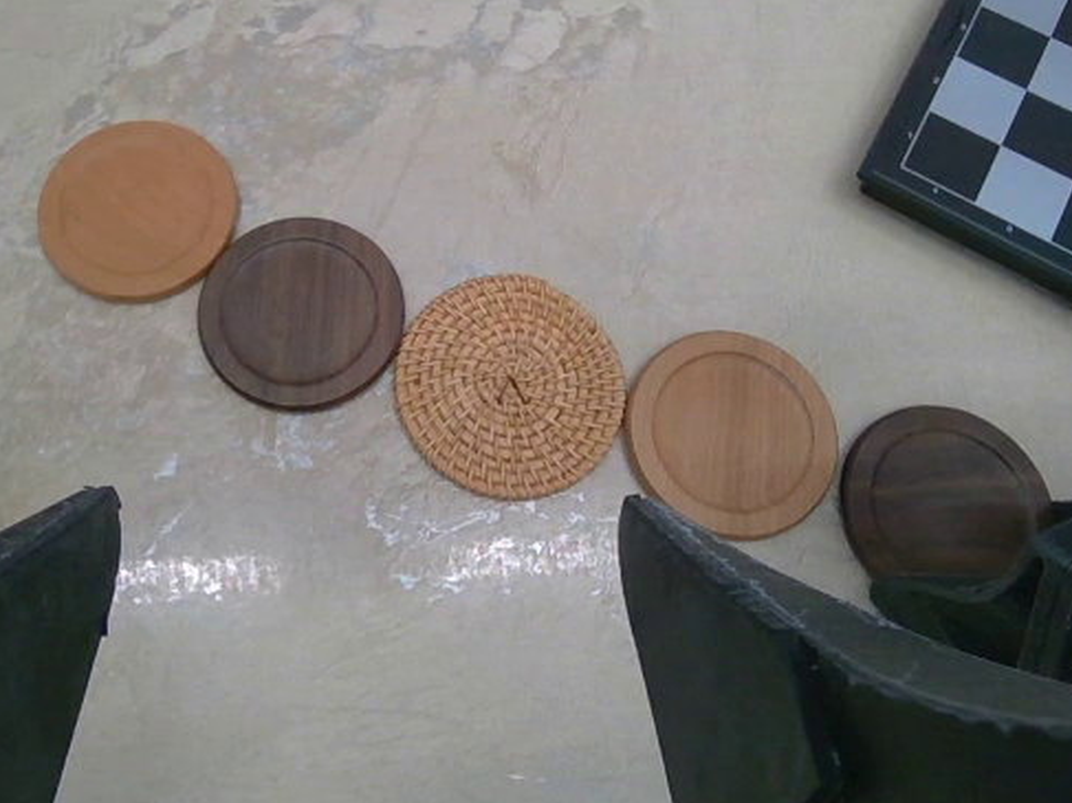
How wide is the rimmed tan disc at x=139, y=205 where the fingers would close on it (cm)? A rough figure will do. Digits only. Answer: 9
How far back from the lens is the rimmed tan disc at x=139, y=205 (cm)? A rough figure will do. Digits only. Answer: 39
Could you tell me whether the woven disc at x=511, y=381 would fit into a gap 4 centimetres wide? True or false? Answer: false
